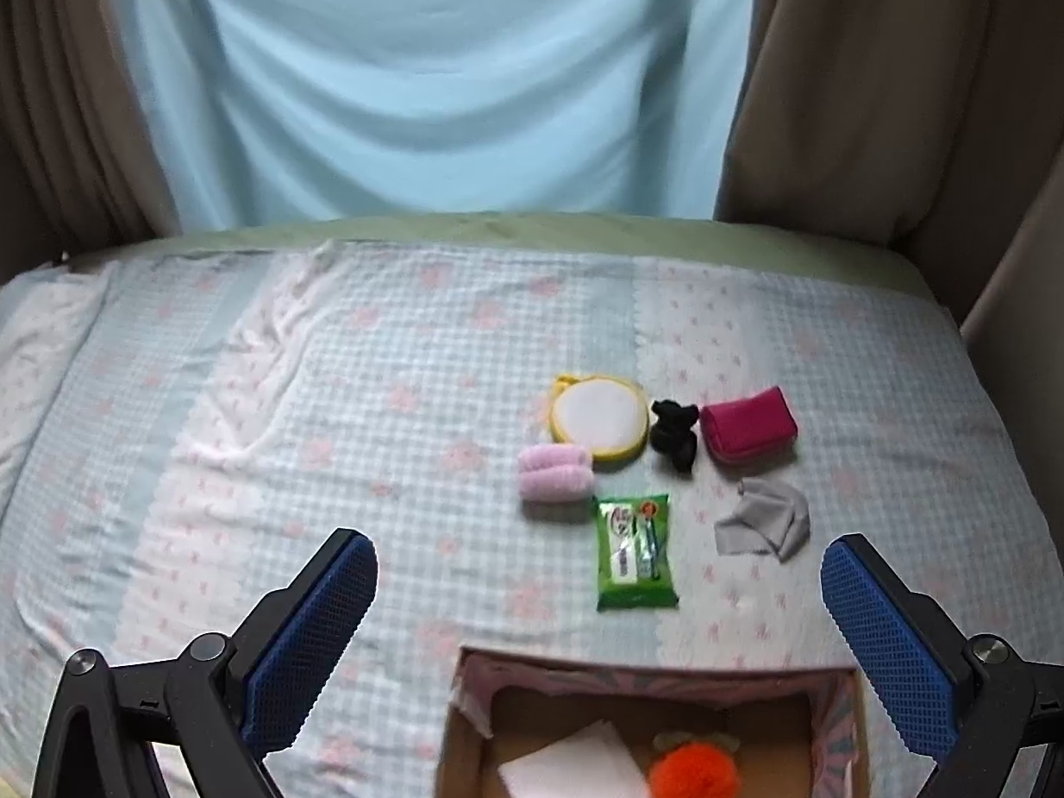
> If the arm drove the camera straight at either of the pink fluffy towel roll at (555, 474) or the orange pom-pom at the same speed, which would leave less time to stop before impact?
The orange pom-pom.
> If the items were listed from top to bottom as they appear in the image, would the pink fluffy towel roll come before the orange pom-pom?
Yes.
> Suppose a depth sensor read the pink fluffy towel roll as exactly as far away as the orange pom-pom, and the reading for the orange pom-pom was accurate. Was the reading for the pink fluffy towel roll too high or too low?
Too low.
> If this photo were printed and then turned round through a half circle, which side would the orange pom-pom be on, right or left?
Left.
